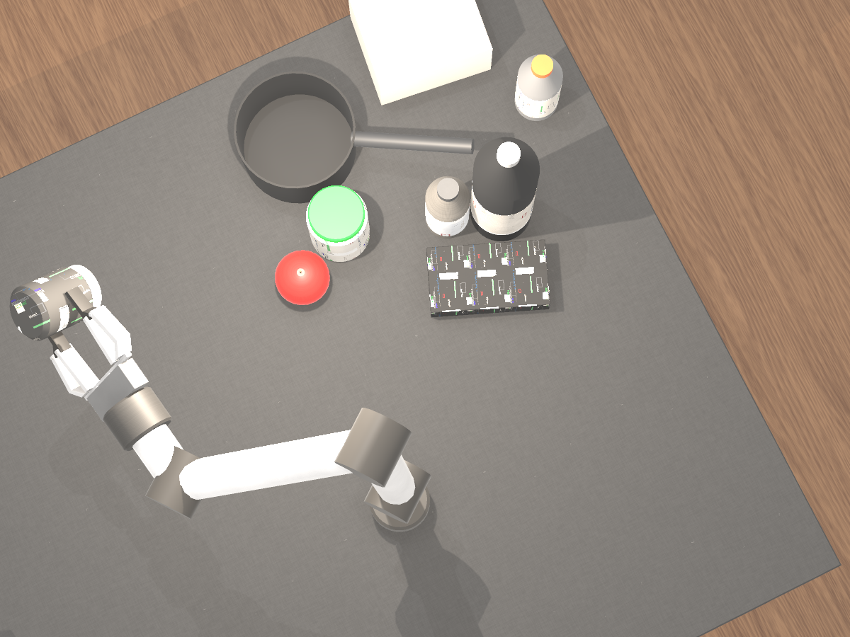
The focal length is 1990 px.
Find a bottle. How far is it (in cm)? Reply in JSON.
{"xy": [447, 207], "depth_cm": 271.9}
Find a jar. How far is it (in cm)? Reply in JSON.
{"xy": [50, 303], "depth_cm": 242.4}
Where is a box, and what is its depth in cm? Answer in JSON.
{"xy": [488, 278], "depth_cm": 280.4}
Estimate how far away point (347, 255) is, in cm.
280.4
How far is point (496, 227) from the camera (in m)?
2.770
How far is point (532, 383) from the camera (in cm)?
281.1
